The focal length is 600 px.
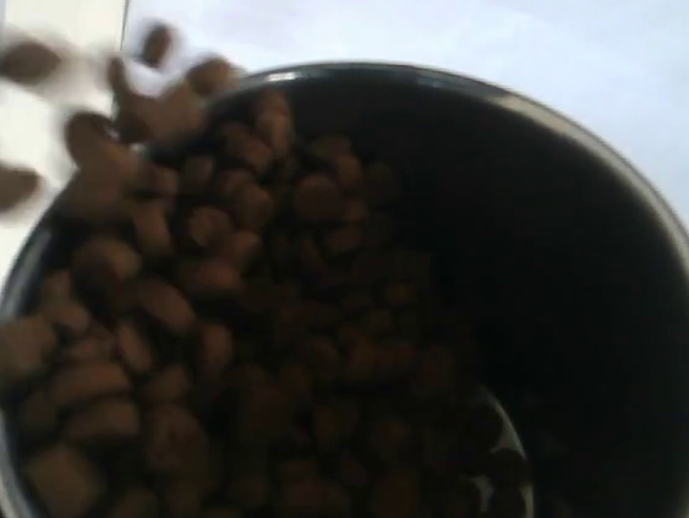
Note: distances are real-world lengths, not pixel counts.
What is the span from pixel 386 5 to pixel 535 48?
0.101m

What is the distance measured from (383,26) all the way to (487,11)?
0.068 metres

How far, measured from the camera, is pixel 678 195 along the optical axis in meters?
0.384

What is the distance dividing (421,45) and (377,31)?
0.104 feet

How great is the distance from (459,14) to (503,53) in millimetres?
38

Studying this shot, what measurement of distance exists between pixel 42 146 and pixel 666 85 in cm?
40.5

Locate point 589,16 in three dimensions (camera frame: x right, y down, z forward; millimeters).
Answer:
(150, -149, 368)

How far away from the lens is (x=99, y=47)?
43.0 cm

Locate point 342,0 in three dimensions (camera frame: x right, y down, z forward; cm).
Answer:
(-0.2, -17.5, 40.1)

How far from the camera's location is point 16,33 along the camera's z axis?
1.141ft

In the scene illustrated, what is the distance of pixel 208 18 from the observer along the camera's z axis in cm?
43.0

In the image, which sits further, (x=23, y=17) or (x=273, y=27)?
(x=273, y=27)

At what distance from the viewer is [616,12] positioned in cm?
36.4

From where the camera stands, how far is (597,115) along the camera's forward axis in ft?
1.258

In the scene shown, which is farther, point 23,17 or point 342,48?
point 342,48

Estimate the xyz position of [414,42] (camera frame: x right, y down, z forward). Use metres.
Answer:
(0.047, -0.145, 0.398)

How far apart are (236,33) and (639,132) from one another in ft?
0.918

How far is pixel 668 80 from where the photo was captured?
1.205ft

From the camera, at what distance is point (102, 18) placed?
0.420 metres

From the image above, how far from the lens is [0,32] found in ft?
1.100
